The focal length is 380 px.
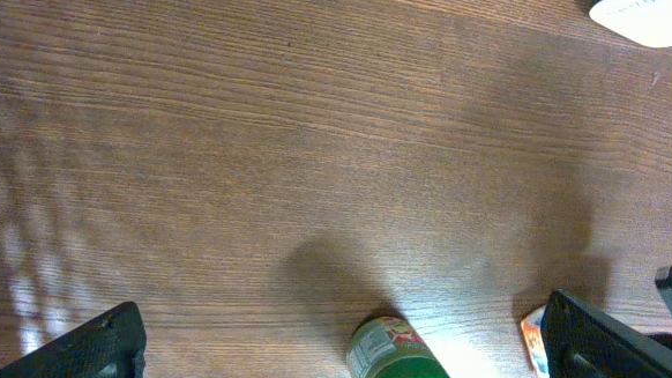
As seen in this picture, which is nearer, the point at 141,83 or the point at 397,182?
the point at 141,83

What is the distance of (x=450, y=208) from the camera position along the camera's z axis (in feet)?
1.060

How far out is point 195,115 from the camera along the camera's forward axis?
269mm

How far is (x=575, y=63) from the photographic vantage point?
0.323 meters

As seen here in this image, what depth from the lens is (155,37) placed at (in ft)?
0.835

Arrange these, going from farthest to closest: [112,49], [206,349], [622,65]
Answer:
[622,65], [206,349], [112,49]

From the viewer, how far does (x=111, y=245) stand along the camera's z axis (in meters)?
0.272

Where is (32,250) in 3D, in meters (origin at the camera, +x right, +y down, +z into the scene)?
(-0.215, 0.043, 0.262)

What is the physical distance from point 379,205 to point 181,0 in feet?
0.681

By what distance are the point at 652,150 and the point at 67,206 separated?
0.505 meters

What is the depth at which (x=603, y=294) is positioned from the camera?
0.375m

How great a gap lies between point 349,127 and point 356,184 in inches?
1.78

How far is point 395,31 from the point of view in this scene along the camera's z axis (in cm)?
28.7

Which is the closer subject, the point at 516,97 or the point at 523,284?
the point at 516,97

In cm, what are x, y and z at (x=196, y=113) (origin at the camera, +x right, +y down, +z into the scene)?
(-10.0, -5.4, 26.8)

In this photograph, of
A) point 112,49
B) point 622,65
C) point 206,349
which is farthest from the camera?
point 622,65

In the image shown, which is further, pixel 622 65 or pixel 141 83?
pixel 622 65

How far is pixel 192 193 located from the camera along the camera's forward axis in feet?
0.910

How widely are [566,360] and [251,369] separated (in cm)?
28.8

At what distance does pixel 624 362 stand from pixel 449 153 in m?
0.261

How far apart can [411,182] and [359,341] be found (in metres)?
0.138

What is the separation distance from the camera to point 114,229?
0.271 meters

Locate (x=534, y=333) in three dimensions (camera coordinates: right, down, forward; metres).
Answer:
(0.046, 0.034, 0.087)
